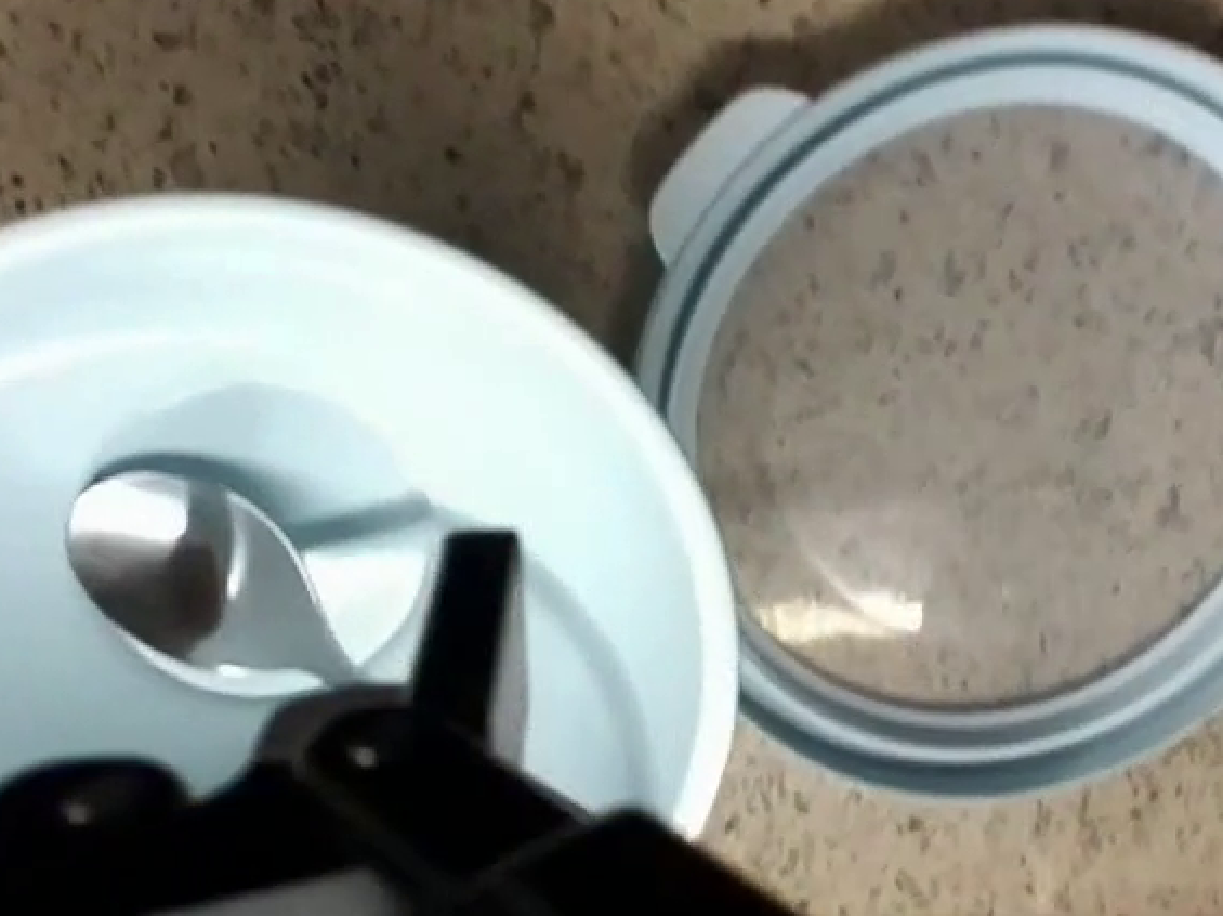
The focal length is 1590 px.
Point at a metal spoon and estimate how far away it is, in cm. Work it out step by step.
Location: (180, 551)
Edge pixels: (68, 526), (328, 620)
Size in the image = sqrt((328 - 68)^2 + (620 - 526)^2) = 276 px
True size ≈ 5.9 cm
Depth = focal length * true size / size in the image = 1590 * 5.9 / 276 = 34.0 cm
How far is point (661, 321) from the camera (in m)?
0.349
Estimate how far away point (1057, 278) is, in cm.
37.2
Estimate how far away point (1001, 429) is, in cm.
38.2
